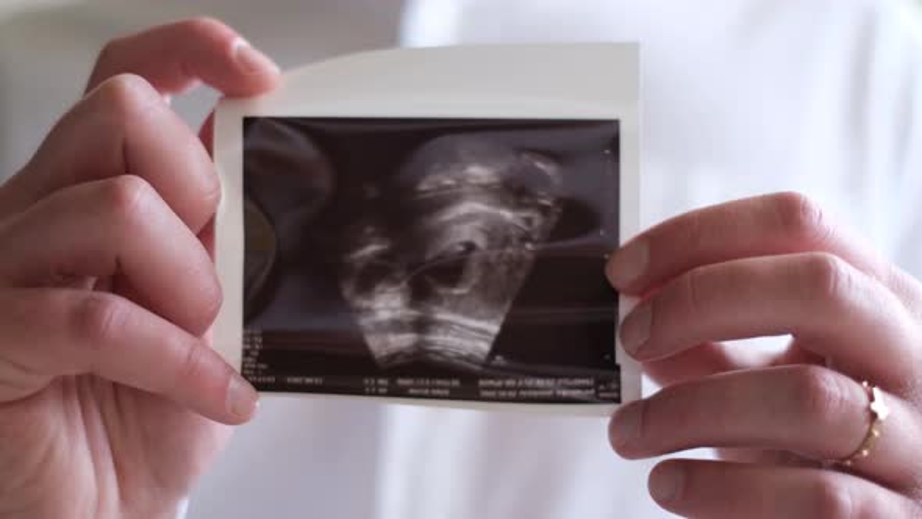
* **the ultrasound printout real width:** 9.0cm
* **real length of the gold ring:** 1.9cm
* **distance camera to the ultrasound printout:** 30.4cm
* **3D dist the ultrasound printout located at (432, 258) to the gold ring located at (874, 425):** 11.4cm
